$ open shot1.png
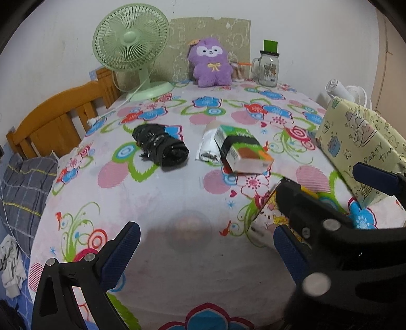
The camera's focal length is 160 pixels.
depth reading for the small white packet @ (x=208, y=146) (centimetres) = 22
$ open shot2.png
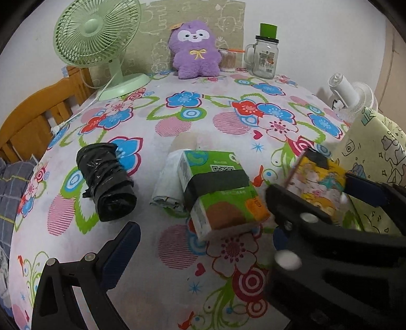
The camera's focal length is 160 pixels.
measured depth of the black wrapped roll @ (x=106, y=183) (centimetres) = 12
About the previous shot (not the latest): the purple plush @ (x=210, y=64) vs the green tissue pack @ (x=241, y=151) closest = green tissue pack
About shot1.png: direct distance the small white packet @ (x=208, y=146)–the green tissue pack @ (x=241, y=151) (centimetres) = 5
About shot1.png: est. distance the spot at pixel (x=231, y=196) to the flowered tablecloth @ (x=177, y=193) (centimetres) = 6
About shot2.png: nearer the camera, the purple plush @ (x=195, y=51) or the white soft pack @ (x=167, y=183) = white soft pack
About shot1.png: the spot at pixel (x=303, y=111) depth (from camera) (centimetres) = 36
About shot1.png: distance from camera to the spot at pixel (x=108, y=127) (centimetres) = 34
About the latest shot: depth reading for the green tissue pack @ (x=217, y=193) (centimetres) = 11
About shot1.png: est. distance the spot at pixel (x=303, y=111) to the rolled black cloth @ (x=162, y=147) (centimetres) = 38
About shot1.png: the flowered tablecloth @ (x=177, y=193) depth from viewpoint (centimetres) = 19
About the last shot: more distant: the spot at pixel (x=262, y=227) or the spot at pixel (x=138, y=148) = spot at pixel (x=138, y=148)
